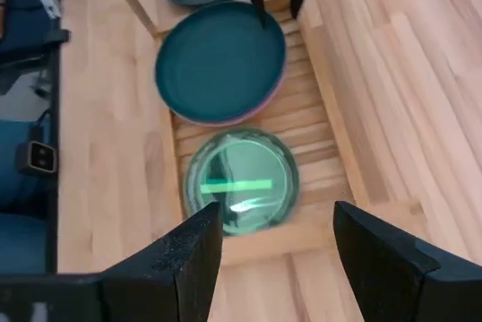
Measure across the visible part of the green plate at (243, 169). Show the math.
True size ≈ 15.5 cm
Opposite edges: (194, 157), (293, 206)
Size in the image = sqrt((293 - 194)^2 + (206 - 157)^2) = 110 px
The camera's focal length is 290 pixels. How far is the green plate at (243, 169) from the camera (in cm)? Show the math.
Depth = focal length * true size / size in the image = 290 * 15.5 / 110 = 40.9 cm
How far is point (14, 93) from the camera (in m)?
1.029
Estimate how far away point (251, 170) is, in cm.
40.0
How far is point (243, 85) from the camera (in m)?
0.417
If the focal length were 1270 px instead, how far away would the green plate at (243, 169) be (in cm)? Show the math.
Depth = focal length * true size / size in the image = 1270 * 15.5 / 110 = 179.0 cm
